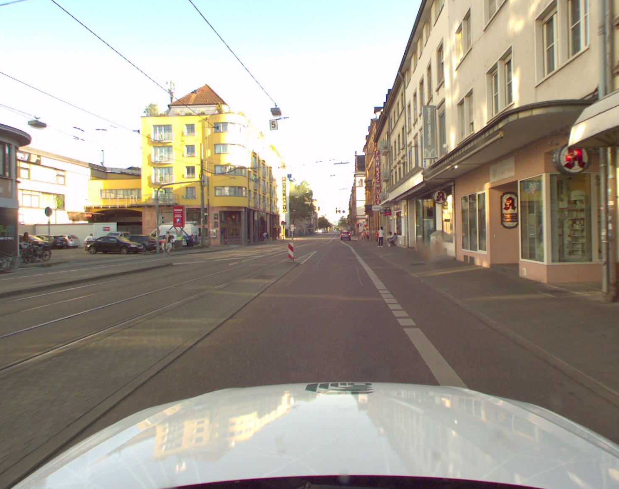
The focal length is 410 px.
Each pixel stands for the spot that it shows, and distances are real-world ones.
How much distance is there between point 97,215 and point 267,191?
2645 centimetres

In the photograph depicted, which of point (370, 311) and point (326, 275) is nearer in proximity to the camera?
point (370, 311)

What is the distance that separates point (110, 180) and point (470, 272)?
5398cm

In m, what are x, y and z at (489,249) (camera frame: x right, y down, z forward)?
(6.15, 0.17, 13.41)

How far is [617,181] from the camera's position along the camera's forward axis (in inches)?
274

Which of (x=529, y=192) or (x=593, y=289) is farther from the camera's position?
(x=529, y=192)

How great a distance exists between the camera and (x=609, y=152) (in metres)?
6.92

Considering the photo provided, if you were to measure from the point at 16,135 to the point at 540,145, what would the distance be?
74.0ft

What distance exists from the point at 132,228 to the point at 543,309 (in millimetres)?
55771

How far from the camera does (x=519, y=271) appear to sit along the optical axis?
11.1m

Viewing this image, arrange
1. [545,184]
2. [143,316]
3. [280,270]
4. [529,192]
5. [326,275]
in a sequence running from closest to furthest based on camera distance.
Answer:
[143,316] < [545,184] < [529,192] < [326,275] < [280,270]

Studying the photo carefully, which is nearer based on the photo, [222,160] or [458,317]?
[458,317]

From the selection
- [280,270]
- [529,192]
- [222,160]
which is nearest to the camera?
[529,192]

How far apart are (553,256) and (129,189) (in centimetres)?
5418

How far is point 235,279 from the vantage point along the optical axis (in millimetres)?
14209

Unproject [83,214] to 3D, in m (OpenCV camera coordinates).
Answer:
(-27.83, -3.71, 52.18)

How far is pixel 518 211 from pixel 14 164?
2285cm

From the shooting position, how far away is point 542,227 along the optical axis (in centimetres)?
962

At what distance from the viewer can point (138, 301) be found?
998 cm

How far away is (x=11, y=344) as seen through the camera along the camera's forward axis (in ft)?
21.1

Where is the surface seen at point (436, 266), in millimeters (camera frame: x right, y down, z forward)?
(5008, 827, 15569)

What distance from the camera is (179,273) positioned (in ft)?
55.2

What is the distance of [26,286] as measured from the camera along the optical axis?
41.4 feet
